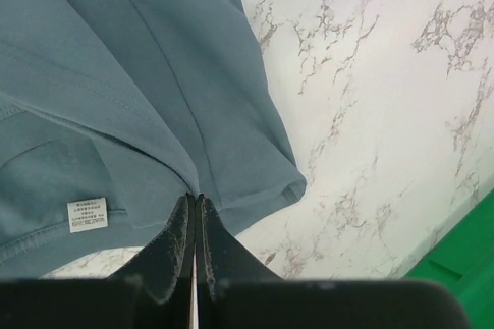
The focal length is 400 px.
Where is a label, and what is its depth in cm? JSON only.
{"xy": [88, 214], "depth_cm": 26.8}
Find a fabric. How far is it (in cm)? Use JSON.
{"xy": [70, 56], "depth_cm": 23.6}
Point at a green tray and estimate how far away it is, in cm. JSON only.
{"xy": [480, 260], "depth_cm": 35.0}
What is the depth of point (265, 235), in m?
0.33
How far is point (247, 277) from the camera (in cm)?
7.7
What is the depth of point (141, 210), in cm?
28.0
